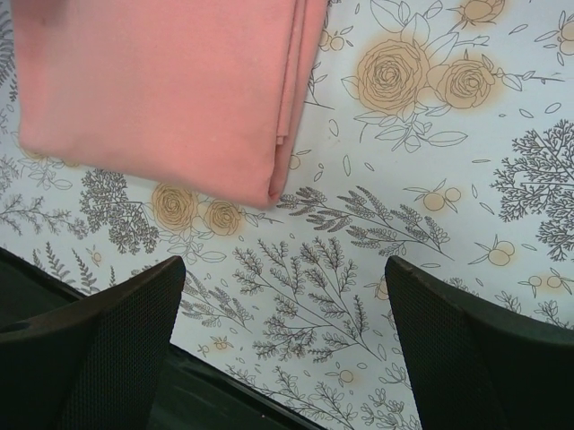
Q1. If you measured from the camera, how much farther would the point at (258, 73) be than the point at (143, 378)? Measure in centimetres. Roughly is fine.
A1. 9

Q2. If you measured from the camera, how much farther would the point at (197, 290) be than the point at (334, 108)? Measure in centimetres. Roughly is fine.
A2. 5

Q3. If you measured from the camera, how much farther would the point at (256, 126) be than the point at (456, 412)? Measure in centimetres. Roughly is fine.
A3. 12

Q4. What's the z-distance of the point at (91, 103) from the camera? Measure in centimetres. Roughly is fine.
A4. 24

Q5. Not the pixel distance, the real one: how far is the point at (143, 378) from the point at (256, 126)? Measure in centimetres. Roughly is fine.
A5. 14

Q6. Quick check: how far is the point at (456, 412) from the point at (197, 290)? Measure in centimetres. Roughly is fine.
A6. 21

